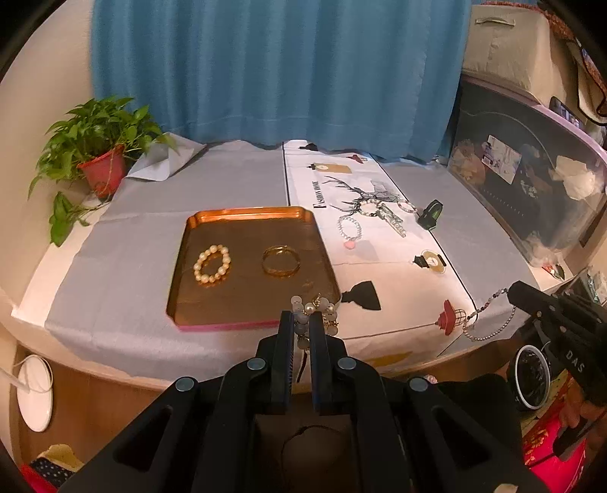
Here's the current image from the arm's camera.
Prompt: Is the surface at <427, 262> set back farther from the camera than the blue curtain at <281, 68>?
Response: nope

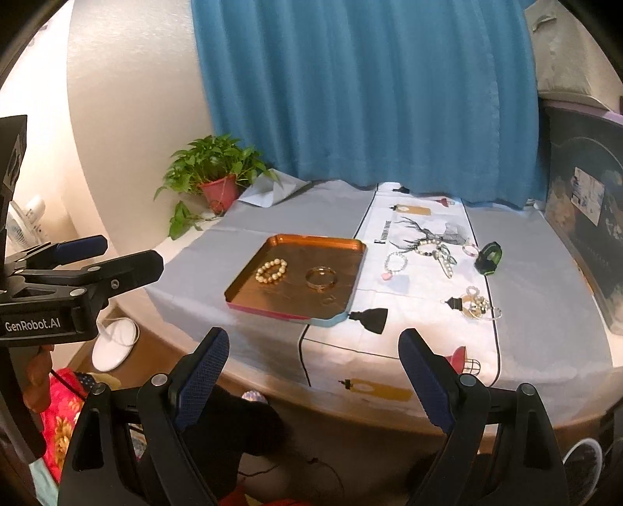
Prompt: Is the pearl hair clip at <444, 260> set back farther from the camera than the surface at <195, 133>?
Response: nope

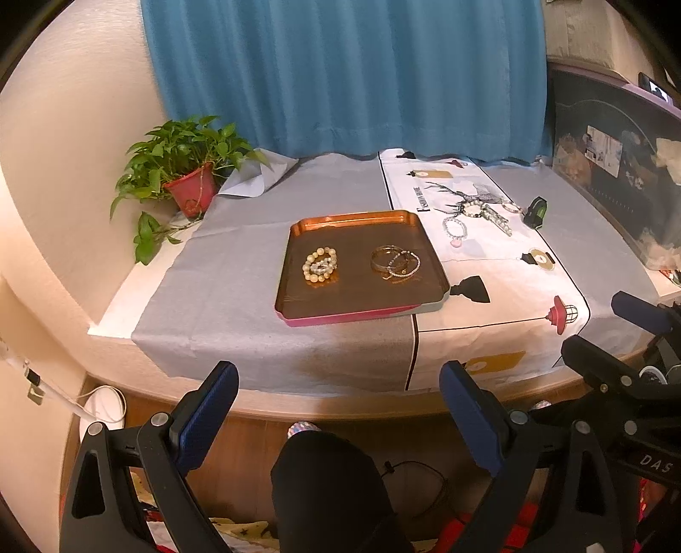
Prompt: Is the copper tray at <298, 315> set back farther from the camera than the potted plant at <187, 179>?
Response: nope

